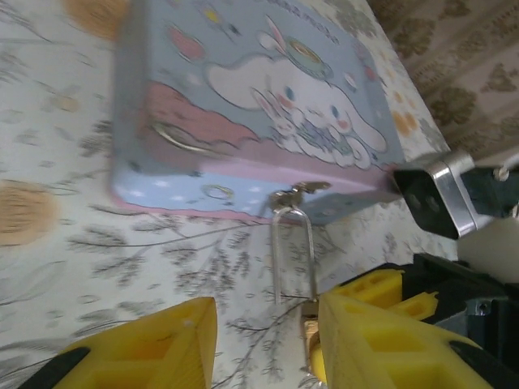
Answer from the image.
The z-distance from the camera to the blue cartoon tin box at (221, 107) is 12.8 cm.
